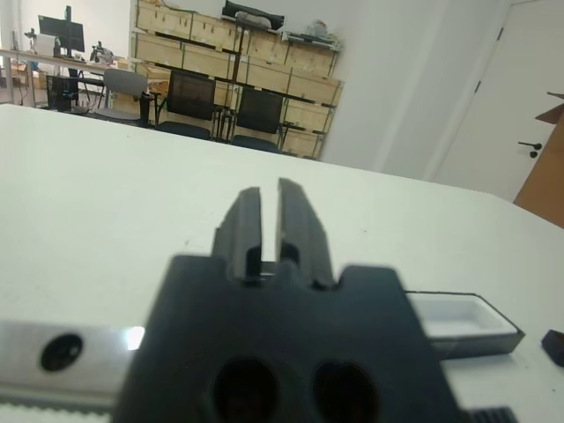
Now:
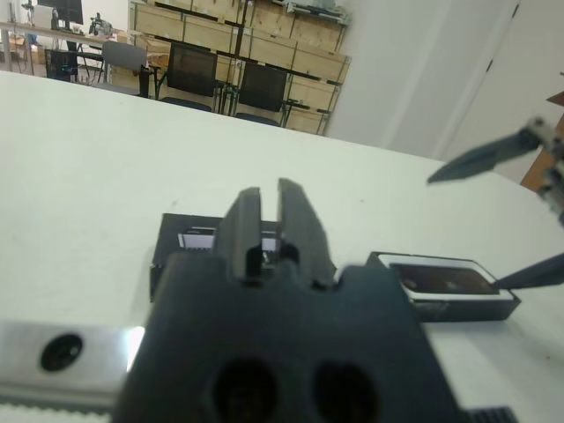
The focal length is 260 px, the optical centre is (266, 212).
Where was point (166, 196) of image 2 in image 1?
[177, 235]
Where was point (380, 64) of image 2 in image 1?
[371, 88]
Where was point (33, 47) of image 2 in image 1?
[35, 73]
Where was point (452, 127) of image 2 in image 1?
[444, 145]
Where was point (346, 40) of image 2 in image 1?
[338, 66]
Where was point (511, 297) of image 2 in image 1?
[515, 330]
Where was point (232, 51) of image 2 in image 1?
[229, 77]
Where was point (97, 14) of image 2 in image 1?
[98, 42]
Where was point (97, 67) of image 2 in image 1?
[98, 92]
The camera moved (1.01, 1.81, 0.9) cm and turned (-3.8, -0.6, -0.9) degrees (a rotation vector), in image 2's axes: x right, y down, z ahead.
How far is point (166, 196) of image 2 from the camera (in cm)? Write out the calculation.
Match in image 1: (177, 235)
Lens distortion: small
With the camera's turn undone = (177, 235) rotated by (3.8, 0.6, 0.9) degrees = (180, 216)
Shift in y = 216 − 196 = 20 px
Pixels from centre = 216 − 212 = 4 px
Depth = (focal length × move down − pixels from centre × move ahead) / shift = (260 × 1.81 − 4 × 0.9) / 20 = (470.6 − 3.6) / 20 = 467 / 20 = 23.4 cm
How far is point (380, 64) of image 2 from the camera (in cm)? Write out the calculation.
Match in image 1: (371, 88)
Lens distortion: small
With the camera's turn undone = (371, 88) rotated by (3.8, 0.6, 0.9) degrees = (380, 67)
Shift in y = 67 − 64 = 3 px, too small to triangulate
Estimated depth ≈ 228.2 cm
